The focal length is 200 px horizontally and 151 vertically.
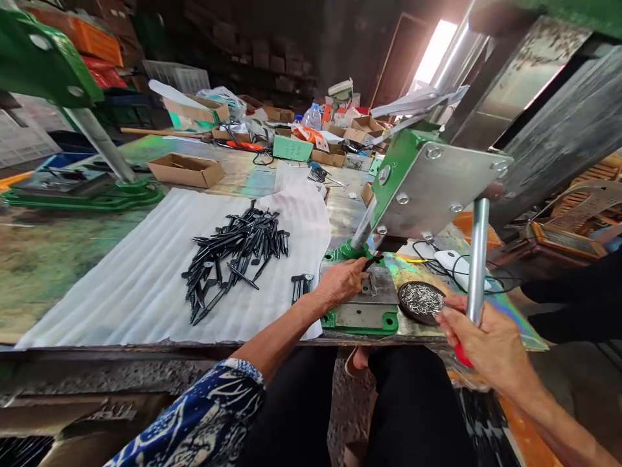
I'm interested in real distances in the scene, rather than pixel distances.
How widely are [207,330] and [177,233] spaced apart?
0.29m

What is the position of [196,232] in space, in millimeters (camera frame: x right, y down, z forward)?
(-258, -4, 519)

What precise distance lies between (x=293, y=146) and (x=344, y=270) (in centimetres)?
84.1

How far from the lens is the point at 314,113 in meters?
1.05

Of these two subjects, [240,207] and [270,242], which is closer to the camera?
[270,242]

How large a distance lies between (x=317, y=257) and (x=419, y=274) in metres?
0.26

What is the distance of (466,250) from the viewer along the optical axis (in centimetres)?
59.2

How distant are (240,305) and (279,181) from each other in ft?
1.39

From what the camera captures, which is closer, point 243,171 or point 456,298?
point 456,298

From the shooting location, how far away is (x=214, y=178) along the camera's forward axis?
70.2 cm

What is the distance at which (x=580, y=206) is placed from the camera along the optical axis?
3.295ft

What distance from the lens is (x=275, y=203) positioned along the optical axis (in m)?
0.62

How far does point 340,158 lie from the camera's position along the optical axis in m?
0.97

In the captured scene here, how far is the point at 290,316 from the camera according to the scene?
260 millimetres

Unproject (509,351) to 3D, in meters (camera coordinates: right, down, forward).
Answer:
(0.185, 0.147, 0.164)

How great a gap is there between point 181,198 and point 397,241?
1.871 feet

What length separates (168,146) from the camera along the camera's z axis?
35.73 inches

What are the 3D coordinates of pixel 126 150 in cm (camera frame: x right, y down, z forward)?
(-64.4, -39.2, 84.0)

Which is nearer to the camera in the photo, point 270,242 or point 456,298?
point 456,298

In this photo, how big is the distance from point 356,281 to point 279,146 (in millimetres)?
860

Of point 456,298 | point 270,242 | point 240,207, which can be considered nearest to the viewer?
point 456,298

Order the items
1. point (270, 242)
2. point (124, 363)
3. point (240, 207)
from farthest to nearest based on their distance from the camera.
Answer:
point (124, 363)
point (240, 207)
point (270, 242)

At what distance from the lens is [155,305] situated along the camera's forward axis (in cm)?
37.7
